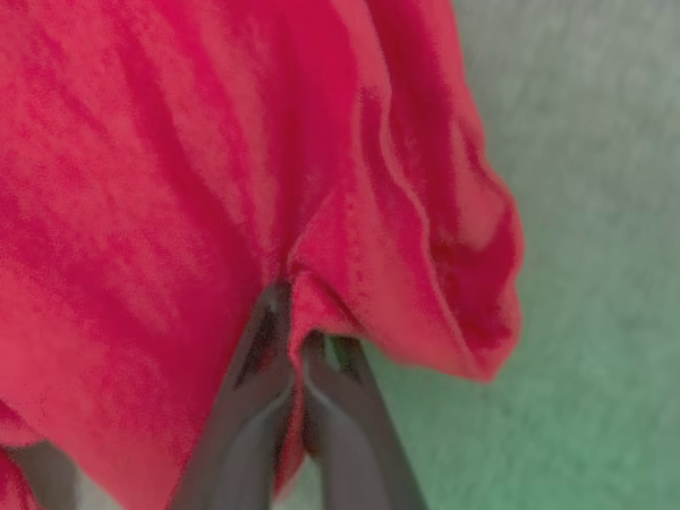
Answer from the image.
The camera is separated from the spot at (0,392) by 10.3 centimetres.
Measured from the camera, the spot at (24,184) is 10.1 centimetres away.
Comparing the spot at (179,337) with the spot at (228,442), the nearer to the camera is the spot at (228,442).
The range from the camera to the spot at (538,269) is 9.6 centimetres.
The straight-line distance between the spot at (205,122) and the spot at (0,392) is 6.6 centimetres.
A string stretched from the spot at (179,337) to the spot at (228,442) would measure 3.8 centimetres.
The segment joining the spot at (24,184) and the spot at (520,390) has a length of 9.7 centimetres.
